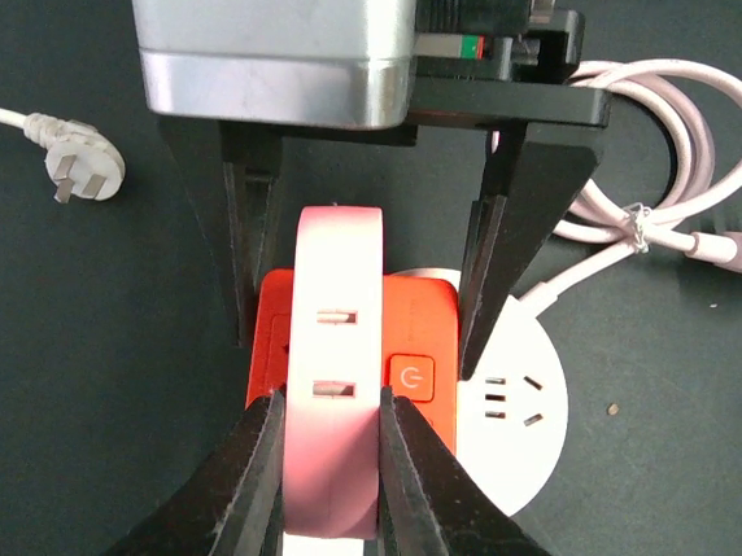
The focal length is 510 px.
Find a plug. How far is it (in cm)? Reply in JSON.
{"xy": [86, 167], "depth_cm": 24.0}
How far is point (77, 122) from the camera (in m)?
0.25
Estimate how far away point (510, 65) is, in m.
0.12
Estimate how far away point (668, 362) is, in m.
0.22
